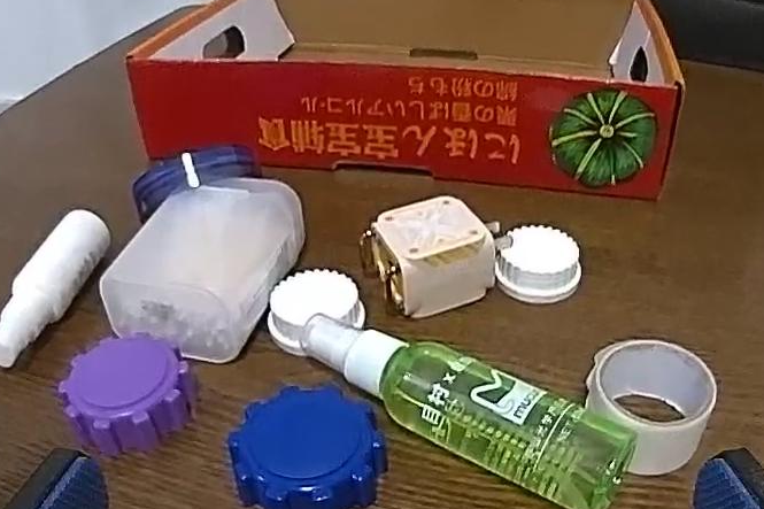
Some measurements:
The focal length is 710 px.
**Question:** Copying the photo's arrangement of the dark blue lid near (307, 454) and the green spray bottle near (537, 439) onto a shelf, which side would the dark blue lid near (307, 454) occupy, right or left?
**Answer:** left

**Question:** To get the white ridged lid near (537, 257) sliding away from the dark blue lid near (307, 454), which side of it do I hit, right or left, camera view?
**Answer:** left

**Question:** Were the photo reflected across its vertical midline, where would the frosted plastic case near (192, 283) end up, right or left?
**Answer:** right

